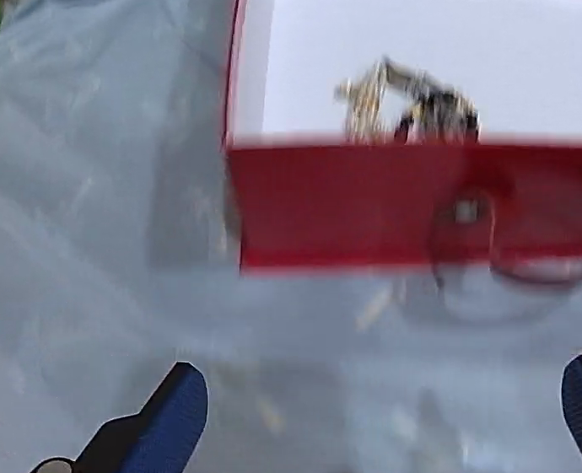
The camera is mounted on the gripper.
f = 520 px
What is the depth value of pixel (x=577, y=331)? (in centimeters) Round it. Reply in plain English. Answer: Seen from the camera, pixel (x=577, y=331) lies at a depth of 22 cm.
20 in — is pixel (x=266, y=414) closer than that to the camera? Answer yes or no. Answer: Yes
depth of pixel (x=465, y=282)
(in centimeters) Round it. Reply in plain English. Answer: The estimated depth of pixel (x=465, y=282) from the camera is 24 cm.
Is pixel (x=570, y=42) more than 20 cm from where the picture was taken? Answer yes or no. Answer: Yes
